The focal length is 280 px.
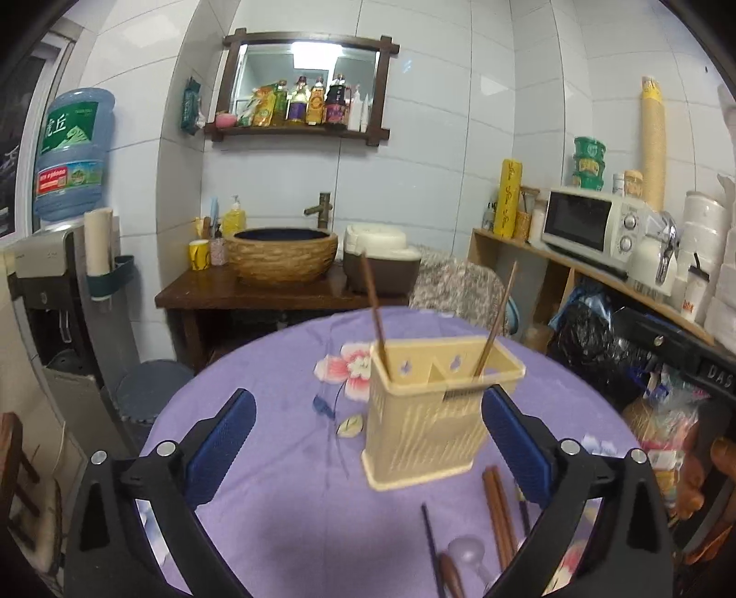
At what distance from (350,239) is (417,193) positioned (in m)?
0.59

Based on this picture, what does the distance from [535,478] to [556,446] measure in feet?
0.04

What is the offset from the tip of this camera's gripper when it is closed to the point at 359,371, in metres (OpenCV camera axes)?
(-0.015, 0.072, 0.341)

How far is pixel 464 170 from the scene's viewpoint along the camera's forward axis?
119.5cm

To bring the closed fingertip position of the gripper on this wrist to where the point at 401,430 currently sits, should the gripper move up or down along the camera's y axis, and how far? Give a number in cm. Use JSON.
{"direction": "down", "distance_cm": 7.1}

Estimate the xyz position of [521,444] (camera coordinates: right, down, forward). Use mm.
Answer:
(48, 42, 71)

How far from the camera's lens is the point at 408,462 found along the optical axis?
0.26 metres

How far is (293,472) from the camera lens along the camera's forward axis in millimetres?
274

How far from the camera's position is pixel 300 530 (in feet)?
0.68

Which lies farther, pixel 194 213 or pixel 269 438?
pixel 194 213

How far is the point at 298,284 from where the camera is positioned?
84.3 centimetres

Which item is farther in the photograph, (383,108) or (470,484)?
(383,108)

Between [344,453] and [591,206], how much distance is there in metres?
1.05

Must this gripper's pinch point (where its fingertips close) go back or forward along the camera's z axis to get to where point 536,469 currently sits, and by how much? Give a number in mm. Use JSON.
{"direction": "back", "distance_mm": 70}

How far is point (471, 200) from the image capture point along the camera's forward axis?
126.4cm

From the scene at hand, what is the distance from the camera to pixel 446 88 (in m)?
1.00

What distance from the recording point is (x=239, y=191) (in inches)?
40.21

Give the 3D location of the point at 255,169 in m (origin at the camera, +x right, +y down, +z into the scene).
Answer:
(-0.467, -0.577, 1.003)

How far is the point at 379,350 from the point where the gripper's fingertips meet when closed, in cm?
12.8

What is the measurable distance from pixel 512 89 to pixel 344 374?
1.65 meters

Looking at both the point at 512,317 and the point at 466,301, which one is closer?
the point at 466,301

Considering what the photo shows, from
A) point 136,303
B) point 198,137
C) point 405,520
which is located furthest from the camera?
point 198,137

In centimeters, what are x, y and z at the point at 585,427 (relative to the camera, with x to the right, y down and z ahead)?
(37.1, 20.3, 34.5)

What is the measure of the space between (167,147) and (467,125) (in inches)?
50.12

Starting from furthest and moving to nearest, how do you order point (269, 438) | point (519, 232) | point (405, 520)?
point (519, 232) → point (269, 438) → point (405, 520)

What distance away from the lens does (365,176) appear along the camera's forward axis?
1122mm

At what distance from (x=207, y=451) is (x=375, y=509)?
24.9 cm
